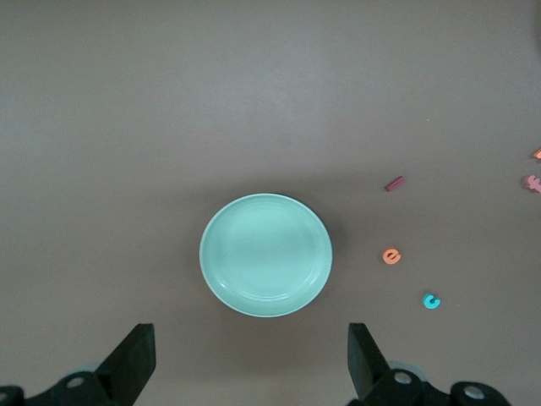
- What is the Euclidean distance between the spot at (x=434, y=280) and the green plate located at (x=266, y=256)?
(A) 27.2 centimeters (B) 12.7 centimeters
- A
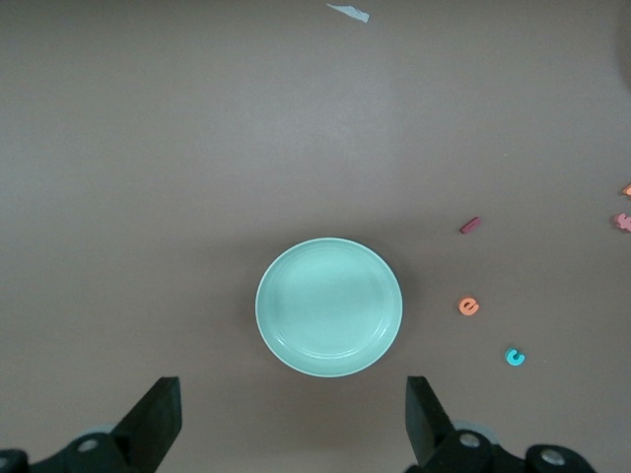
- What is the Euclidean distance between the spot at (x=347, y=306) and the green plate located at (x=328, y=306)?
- 2.6 centimeters
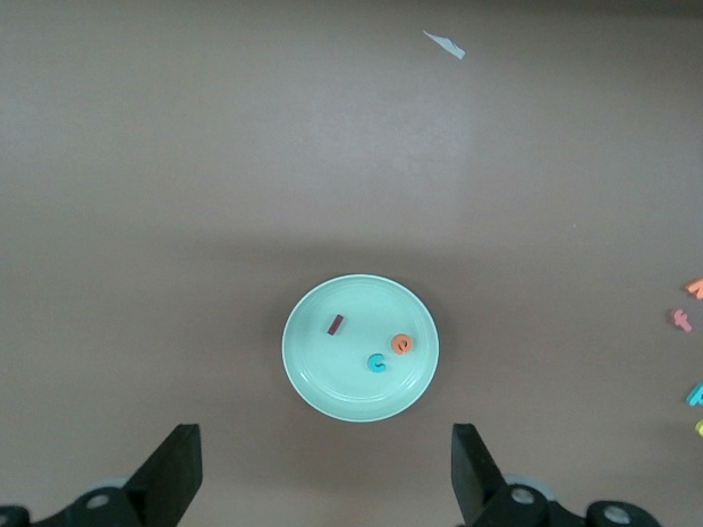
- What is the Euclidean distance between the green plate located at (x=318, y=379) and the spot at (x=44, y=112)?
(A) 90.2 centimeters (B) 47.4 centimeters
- B
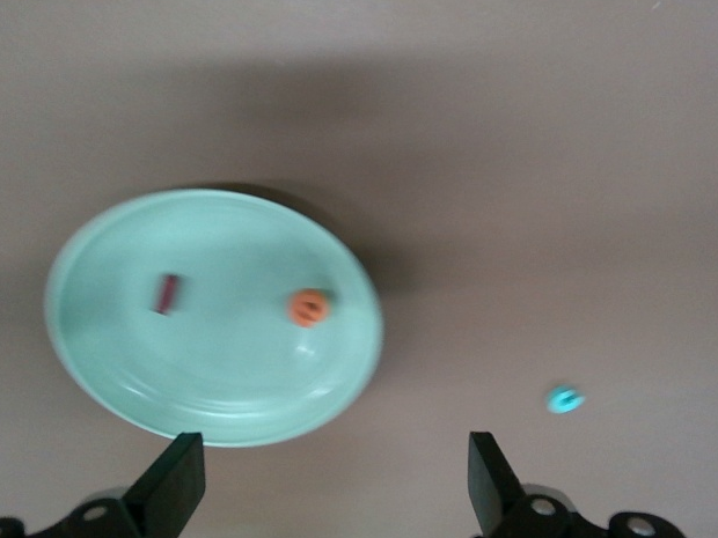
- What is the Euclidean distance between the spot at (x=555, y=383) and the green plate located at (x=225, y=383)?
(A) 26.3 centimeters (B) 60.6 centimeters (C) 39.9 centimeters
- A
